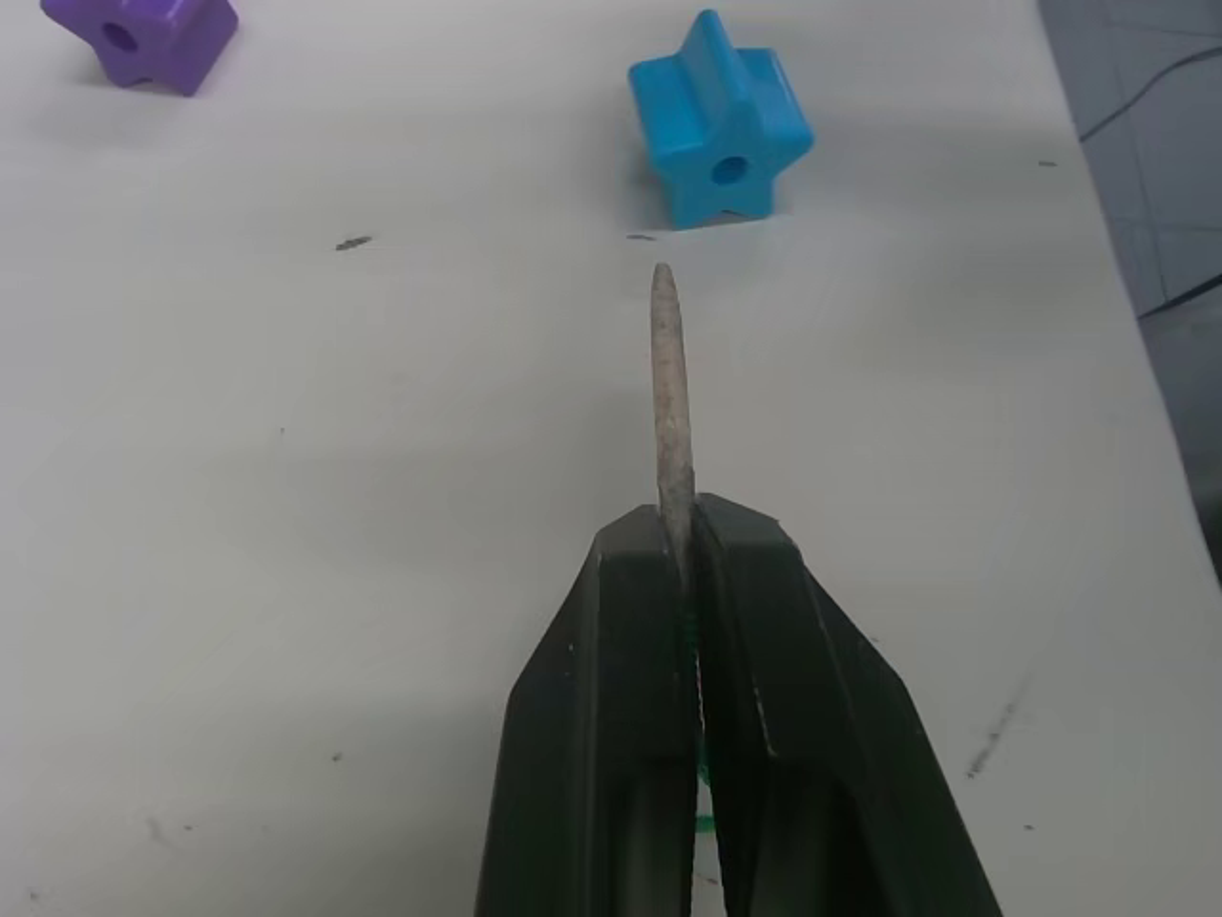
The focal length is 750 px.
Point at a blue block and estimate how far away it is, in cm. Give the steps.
Pixel: (718, 117)
Endpoints: (646, 147), (791, 92)
Size in pixels = sqrt((791 - 646)^2 + (147 - 92)^2) = 155 px
True size: about 3.1 cm
Depth = focal length * true size / size in pixels = 750 * 3.1 / 155 = 15.0 cm
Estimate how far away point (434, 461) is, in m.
0.141
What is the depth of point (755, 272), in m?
0.161
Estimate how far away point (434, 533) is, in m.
0.134
